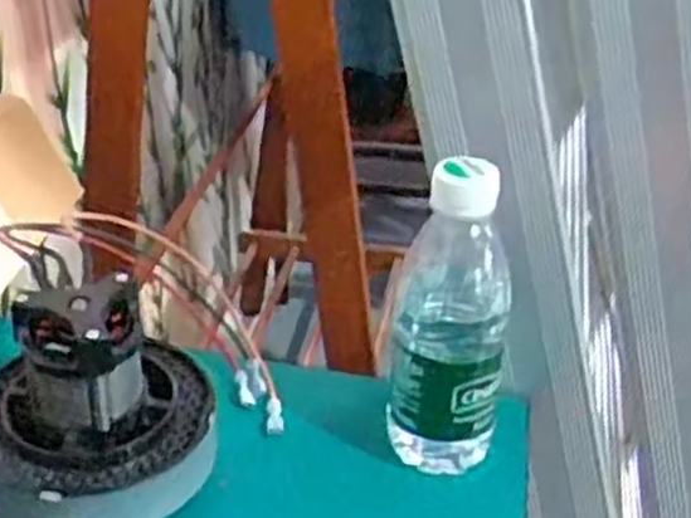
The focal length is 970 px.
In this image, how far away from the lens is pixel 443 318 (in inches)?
21.59

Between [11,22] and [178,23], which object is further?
[178,23]

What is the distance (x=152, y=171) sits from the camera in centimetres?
157.4

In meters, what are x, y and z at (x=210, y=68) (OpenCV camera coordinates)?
(-0.236, -0.334, 1.703)

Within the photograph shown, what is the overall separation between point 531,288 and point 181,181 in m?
0.952

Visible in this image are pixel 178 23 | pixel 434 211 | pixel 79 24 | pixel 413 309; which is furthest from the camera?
pixel 178 23

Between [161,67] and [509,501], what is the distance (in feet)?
4.128

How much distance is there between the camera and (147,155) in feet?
4.958

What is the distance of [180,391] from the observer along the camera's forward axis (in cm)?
52.5

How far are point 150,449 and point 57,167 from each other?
0.943ft

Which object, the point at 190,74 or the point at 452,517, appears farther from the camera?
the point at 190,74

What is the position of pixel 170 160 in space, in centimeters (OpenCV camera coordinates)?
(-28.9, -16.3, 160.2)

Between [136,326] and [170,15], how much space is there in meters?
1.207

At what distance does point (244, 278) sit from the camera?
1995 millimetres

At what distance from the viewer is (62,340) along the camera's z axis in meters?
0.472

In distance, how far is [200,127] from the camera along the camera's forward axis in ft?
5.958

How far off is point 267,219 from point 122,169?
63.0 cm

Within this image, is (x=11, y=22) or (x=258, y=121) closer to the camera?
(x=11, y=22)

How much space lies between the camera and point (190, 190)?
5.481 ft

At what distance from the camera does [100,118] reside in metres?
1.383

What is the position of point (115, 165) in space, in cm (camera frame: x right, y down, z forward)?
(-34.5, -14.1, 145.4)

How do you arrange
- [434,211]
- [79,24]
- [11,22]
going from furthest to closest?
[79,24] → [11,22] → [434,211]

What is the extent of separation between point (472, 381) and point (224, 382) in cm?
16.0
